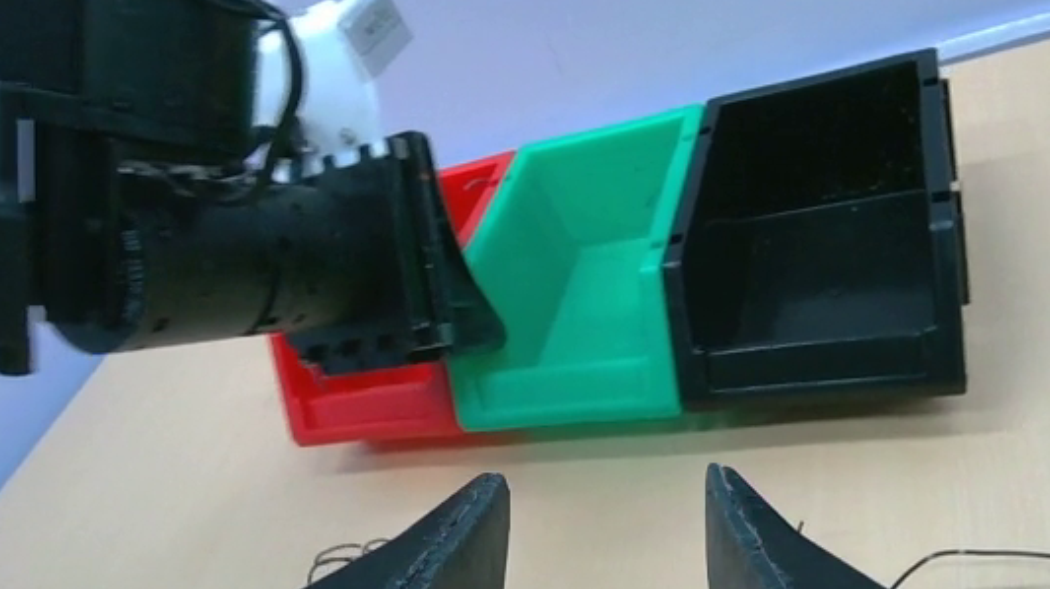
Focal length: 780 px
Any idea how wide the black bin at pixel (814, 266) is?
[a] 5.0 inches [b] 3.5 inches
a
Which is nearer to us in this shot, the black bin at pixel (814, 266) or the green plastic bin at pixel (564, 255)?
[a] the black bin [b] the green plastic bin
a
the depth at the red plastic bin at pixel (398, 402)?
[a] 59.8 inches [b] 8.8 inches [c] 31.5 inches [d] 16.6 inches
d
